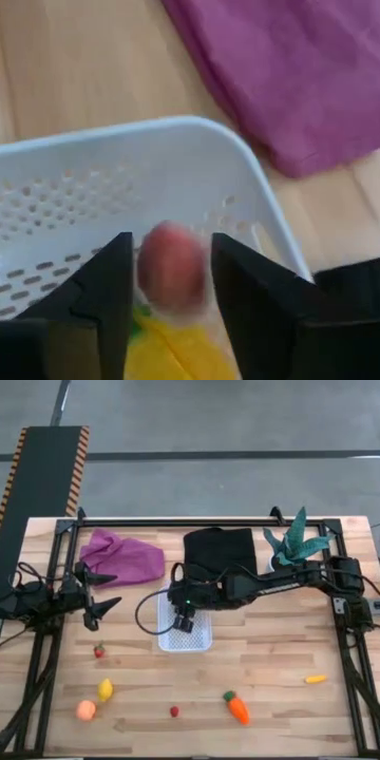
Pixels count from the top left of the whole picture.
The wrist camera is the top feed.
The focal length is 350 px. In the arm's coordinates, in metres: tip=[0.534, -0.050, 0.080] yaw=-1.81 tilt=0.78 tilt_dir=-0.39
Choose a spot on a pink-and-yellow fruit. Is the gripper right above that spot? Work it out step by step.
Pink-and-yellow fruit: pixel (170, 273)
Going straight down, the gripper lands at: (181, 247)
Gap right in the image ~ -0.004 m
Gap up in the image ~ -0.008 m
Image right, in the arm's axes = (cos(yaw), sin(yaw)) = (cos(-1.81), sin(-1.81)) = (-0.237, -0.972)
Image up, in the arm's axes = (-sin(yaw), cos(yaw)) = (0.972, -0.237)
Move = gap right * image right + gap up * image up = -0.004 * (-0.237, -0.972) + (-0.008) * (0.972, -0.237) = (-0.007, 0.006) m
Goal = tip + move = (0.534, -0.050) + (-0.007, 0.006) = (0.527, -0.044) m
Distance to move = sqrt((-0.007)**2 + 0.006**2) = 0.009 m
Lined up (within 0.02 m)? 0.009 < 0.02, so yes
